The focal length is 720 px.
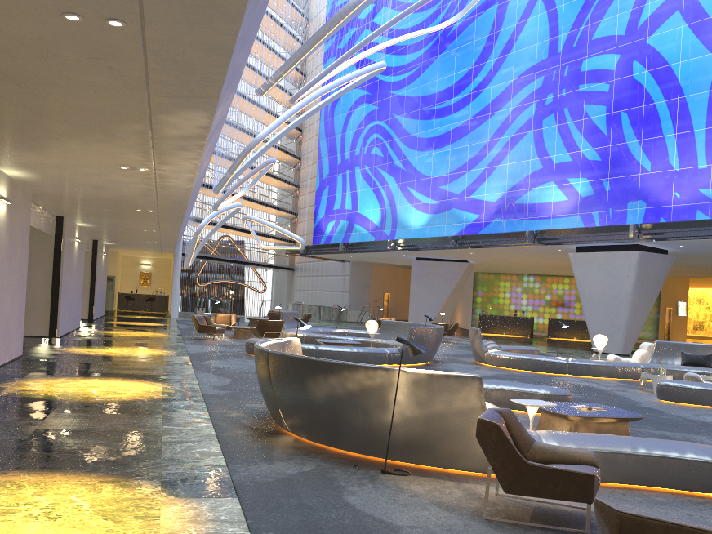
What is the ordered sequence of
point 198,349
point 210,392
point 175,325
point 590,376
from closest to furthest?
point 210,392, point 590,376, point 198,349, point 175,325

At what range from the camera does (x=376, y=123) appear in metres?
42.8

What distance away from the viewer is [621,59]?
2841cm

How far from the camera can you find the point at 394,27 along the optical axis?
41927 mm

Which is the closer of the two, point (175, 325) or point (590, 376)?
point (590, 376)

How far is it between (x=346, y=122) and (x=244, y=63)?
127 feet

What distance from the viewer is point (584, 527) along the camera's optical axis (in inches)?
215

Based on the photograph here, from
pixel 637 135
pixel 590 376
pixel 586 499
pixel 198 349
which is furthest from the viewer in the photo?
pixel 637 135

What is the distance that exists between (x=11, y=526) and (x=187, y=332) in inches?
844

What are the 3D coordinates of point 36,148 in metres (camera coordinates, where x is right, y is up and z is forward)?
(-4.45, 1.65, 10.01)

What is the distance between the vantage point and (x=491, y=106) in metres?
34.5

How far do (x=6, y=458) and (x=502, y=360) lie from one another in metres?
14.2

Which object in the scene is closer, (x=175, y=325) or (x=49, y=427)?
(x=49, y=427)

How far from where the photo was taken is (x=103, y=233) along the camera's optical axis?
26.5m

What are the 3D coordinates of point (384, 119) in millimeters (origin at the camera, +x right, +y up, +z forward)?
(1614, 8499, 42184)

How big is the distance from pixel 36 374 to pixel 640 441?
32.0ft

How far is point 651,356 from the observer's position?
1836cm

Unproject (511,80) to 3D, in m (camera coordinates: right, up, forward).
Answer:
(7.07, 8.48, 33.48)

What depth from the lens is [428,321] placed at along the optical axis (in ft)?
134

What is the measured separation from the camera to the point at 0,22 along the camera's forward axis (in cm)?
516

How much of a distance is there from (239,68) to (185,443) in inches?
154

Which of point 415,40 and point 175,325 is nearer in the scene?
point 175,325

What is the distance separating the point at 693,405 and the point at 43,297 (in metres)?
16.5
